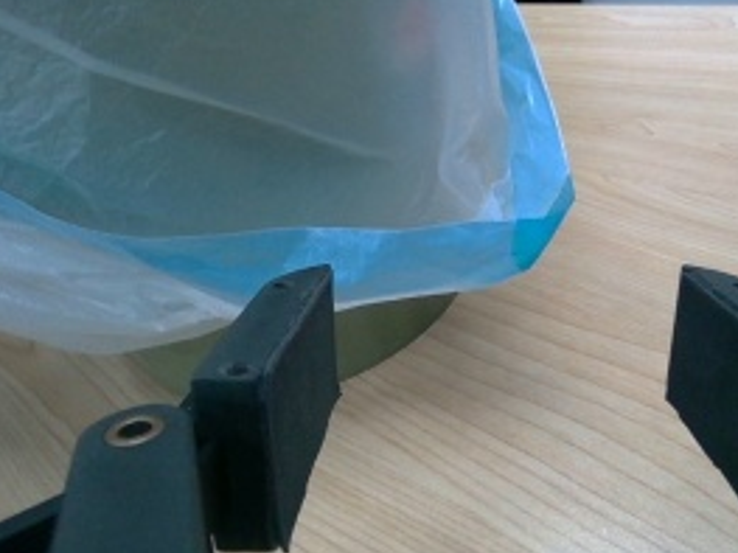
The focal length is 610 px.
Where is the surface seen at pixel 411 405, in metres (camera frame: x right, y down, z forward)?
(0.015, 0.045, 0.214)

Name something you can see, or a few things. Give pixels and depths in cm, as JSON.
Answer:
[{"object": "blue-tinted hem", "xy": [419, 248], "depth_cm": 17.4}]

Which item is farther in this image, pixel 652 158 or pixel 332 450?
pixel 652 158

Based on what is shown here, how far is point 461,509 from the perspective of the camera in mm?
176

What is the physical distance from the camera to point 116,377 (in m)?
0.277

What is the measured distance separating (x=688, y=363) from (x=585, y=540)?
0.080m

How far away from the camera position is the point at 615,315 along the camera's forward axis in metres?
0.218

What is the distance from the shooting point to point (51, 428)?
0.263 metres

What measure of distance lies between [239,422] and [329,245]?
10.3cm

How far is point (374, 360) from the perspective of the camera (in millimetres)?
234

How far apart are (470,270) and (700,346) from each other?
8.7 cm

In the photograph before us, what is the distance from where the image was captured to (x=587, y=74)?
1.308ft

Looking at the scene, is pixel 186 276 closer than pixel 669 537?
No

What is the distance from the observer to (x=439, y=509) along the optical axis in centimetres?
17.9

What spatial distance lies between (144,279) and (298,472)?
0.374ft

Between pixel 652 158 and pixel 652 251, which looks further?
pixel 652 158

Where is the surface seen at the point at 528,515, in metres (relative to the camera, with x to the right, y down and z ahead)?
(0.045, 0.067, 0.168)

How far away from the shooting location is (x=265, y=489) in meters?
0.081
